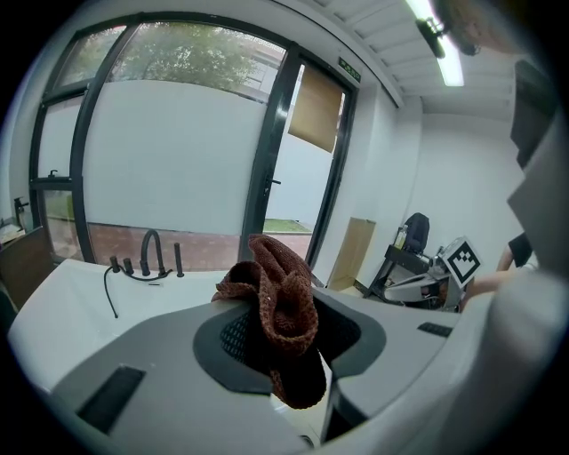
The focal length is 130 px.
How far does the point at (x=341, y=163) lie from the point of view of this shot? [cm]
134.4 centimeters
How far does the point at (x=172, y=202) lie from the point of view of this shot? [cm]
82.2 centimeters
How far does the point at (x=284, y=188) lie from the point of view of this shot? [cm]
119.9 centimeters
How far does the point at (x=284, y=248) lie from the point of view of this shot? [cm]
11.6 centimeters
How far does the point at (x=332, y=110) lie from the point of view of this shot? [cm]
110.8 centimeters
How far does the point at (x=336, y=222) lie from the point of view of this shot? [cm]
144.9 centimeters
